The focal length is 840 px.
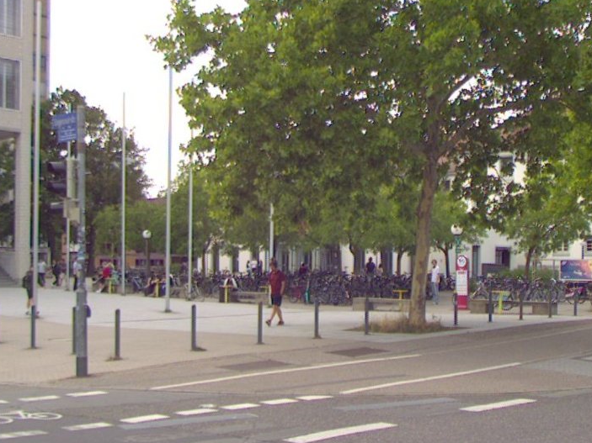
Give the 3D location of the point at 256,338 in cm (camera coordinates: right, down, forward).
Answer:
(-83, 239, 1764)

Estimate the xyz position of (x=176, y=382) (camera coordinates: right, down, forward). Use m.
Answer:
(-1.69, 2.22, 11.81)

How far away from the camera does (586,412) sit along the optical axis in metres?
9.46

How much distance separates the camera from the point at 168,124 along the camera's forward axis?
31353mm

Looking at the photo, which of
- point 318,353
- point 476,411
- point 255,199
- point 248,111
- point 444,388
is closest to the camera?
point 476,411

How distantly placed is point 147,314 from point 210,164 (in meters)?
11.1

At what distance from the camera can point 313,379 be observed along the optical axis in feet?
40.2

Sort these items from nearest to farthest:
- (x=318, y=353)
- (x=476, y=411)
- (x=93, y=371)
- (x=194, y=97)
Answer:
(x=476, y=411) → (x=93, y=371) → (x=318, y=353) → (x=194, y=97)

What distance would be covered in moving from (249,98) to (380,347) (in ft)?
17.0

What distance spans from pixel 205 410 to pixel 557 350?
30.4 feet

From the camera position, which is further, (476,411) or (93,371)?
(93,371)

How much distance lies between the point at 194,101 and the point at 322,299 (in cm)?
2028

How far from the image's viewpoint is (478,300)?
95.3ft

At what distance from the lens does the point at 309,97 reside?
15.7 m

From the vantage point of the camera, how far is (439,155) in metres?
20.1

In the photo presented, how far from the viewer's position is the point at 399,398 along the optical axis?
10.7 m

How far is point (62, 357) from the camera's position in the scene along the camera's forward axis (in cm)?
1449

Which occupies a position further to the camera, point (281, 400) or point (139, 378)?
point (139, 378)

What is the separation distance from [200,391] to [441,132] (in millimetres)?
12267

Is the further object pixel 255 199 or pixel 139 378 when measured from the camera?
pixel 255 199

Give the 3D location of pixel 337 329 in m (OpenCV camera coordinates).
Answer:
(0.99, 2.48, 19.71)

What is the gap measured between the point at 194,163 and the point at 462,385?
929 cm

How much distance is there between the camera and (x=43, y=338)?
18903 millimetres
